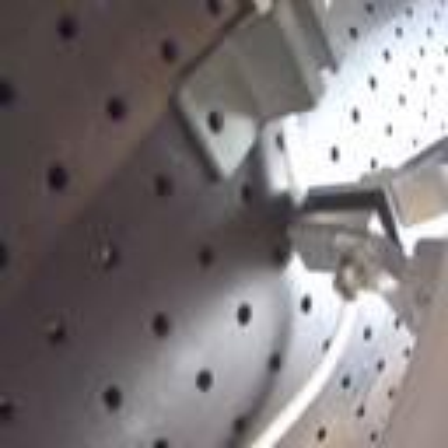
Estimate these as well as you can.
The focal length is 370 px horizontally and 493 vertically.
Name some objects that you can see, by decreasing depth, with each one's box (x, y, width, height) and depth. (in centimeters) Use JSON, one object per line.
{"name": "white cable", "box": [280, 116, 32, 90], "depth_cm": 14.6}
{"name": "gray metal bracket", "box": [175, 0, 168, 178], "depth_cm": 12.3}
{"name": "perforated metal panel", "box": [0, 0, 448, 448], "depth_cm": 11.6}

